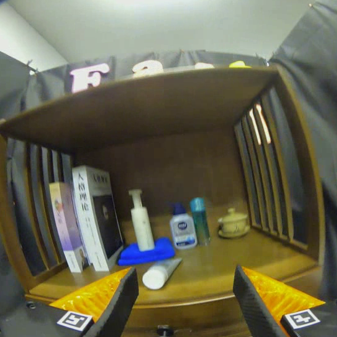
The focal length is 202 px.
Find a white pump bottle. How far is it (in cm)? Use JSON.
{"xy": [142, 222], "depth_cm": 49.3}
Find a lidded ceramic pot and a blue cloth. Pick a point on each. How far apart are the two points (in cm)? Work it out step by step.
Lidded ceramic pot: at (233, 224), depth: about 50.6 cm
Blue cloth: at (139, 257), depth: about 43.1 cm
Difference in the image plane: about 23.9 cm
Depth difference = 50.6 - 43.1 = 7.5 cm
Distance = sqrt(difference in the image plane^2 + depth difference^2) = sqrt(23.9^2 + 7.5^2) = 25.0 cm
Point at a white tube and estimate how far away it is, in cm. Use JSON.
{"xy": [161, 274], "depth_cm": 30.0}
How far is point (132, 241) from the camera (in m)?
0.575
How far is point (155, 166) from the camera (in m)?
0.601
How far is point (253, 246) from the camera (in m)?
0.431
